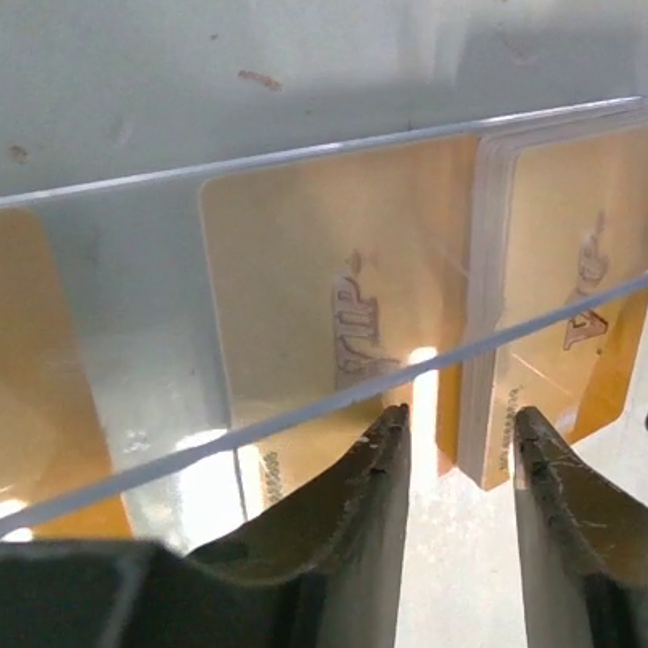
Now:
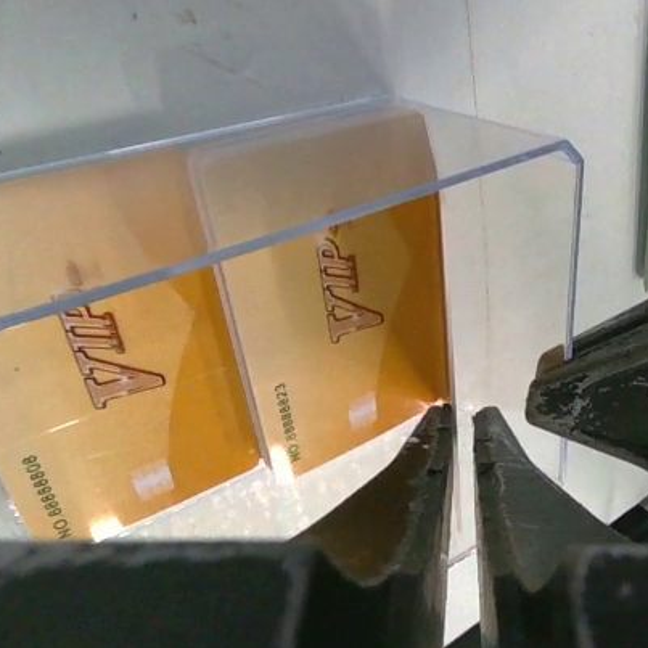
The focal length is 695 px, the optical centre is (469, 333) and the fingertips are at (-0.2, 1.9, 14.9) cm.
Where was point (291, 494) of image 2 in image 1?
[482, 506]
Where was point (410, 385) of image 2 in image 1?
[607, 398]
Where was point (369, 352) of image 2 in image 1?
[586, 362]
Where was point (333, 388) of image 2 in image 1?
[550, 395]
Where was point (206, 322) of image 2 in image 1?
[453, 317]
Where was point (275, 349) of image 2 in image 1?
[519, 352]
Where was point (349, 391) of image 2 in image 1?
[561, 400]
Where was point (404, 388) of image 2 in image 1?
[602, 400]
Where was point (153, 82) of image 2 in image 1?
[455, 58]
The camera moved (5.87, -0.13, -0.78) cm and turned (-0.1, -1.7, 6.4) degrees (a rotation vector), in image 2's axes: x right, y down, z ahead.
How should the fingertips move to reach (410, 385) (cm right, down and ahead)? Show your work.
Match in image 1: (607, 398)
Lens distortion: small
Corrected for the turn = (607, 398) rotated by (0.1, 1.7, -6.4) degrees = (635, 380)
Shift in x = 635 - 410 = 225 px
Pixels from centre = 635 - 469 = 166 px
Depth = (focal length * move right - pixels from centre * move ahead) / shift = (695 * 5.87 - 166 * (-0.78)) / 225 = (4079.65 - (-129.48)) / 225 = 4209.13 / 225 = 18.7 cm
Right of the camera = (x - centre x) * depth / focal length = (410 - 469) * 18.7 / 695 = -1.6 cm
Down from the camera = (y - centre y) * depth / focal length = (385 - 333) * 18.7 / 695 = 1.4 cm
Offset = (right, down, depth) - fingertips = (-1.6, 1.4, 18.7) - (-0.2, 1.9, 14.9) = (-1.4, -0.5, 3.8) cm
If I closed now, would that point be between the fingertips? no
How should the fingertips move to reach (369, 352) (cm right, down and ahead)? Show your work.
Match in image 1: (586, 362)
Lens distortion: small
Corrected for the turn = (586, 362) rotated by (0.1, 1.7, -6.4) degrees = (610, 346)
Shift in x = 610 - 369 = 241 px
Pixels from centre = 610 - 469 = 141 px
Depth = (focal length * move right - pixels from centre * move ahead) / shift = (695 * 5.87 - 141 * (-0.78)) / 241 = (4079.65 - (-109.98)) / 241 = 4189.63 / 241 = 17.4 cm
Right of the camera = (x - centre x) * depth / focal length = (369 - 469) * 17.4 / 695 = -2.5 cm
Down from the camera = (y - centre y) * depth / focal length = (352 - 333) * 17.4 / 695 = 0.5 cm
Offset = (right, down, depth) - fingertips = (-2.5, 0.5, 17.4) - (-0.2, 1.9, 14.9) = (-2.3, -1.4, 2.5) cm
If I closed now, would that point be between the fingertips? no
